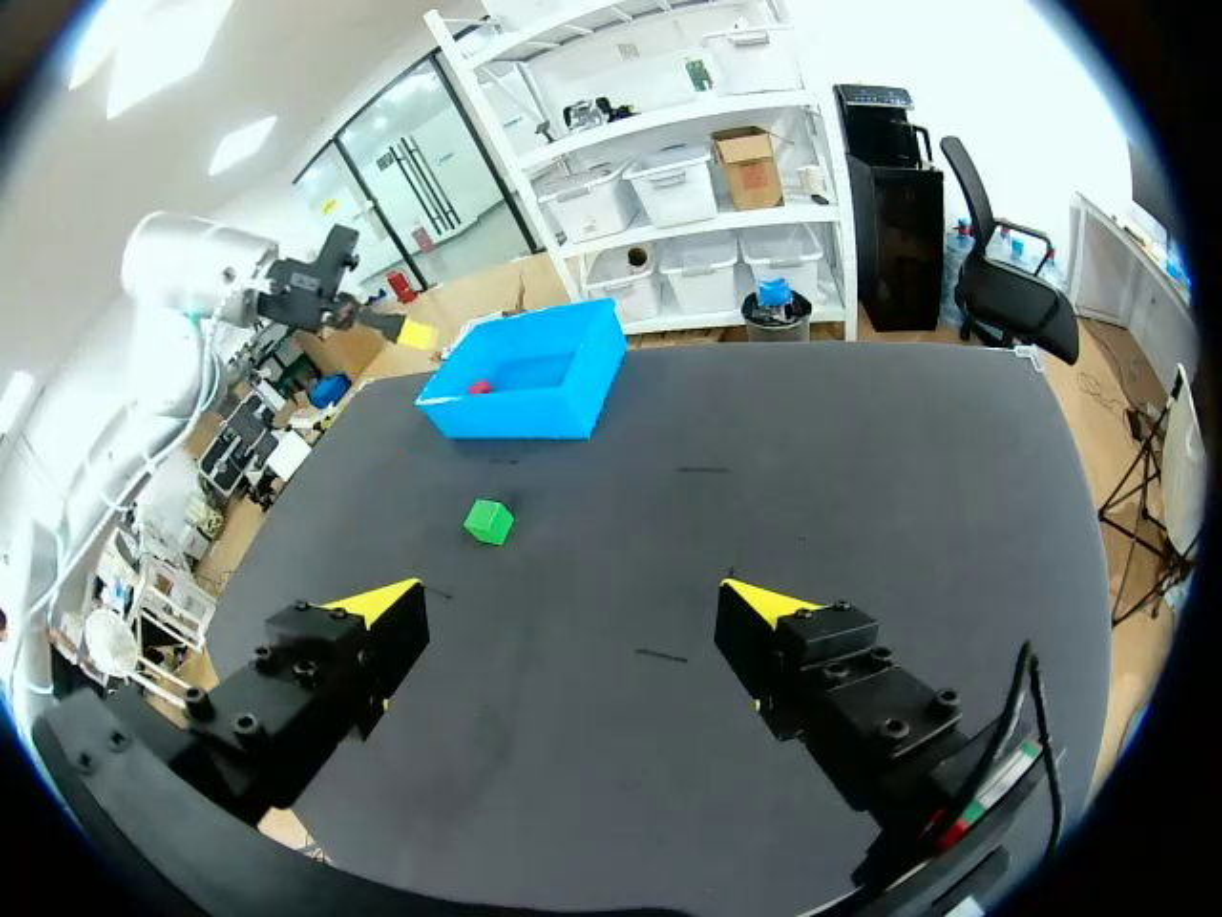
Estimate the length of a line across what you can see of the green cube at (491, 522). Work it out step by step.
True size ≈ 4.5 cm
Edge pixels: (468, 511), (511, 532)
Size in pixels = √((511 − 468)² + (532 − 511)²) = 48 px
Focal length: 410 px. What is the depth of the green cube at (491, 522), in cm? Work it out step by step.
Distance = focal length × true size ÷ size in pixels = 410 × 4.5 ÷ 48 = 38.4 cm
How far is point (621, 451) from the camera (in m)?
0.39
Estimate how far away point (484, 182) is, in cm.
300.4
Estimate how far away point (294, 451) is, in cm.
212.5
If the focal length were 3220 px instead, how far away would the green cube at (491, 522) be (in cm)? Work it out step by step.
Distance = focal length × true size ÷ size in pixels = 3220 × 4.5 ÷ 48 = 301.9 cm
